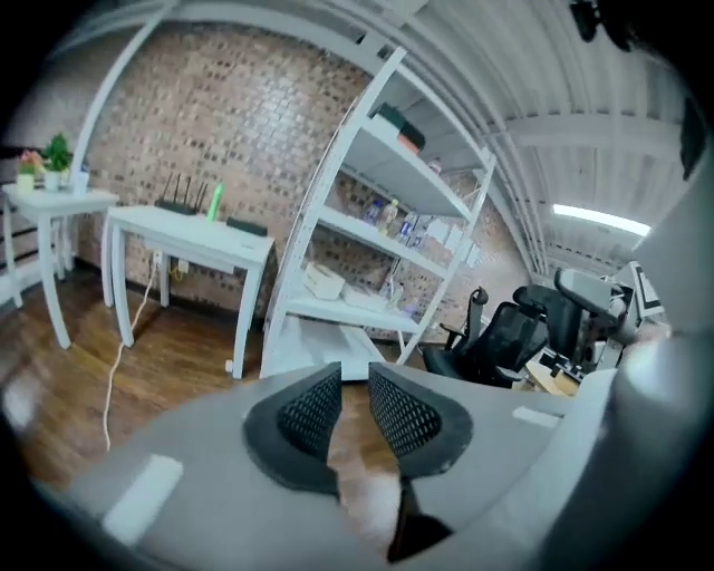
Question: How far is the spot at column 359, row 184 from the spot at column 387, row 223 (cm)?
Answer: 60.2

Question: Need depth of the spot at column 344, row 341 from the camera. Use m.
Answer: 1.313

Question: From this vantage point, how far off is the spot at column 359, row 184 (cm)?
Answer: 117.2

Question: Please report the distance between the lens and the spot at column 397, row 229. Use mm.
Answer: 1441

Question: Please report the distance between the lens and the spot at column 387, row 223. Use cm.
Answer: 80.0

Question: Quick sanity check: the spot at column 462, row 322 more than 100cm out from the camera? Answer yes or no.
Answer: Yes

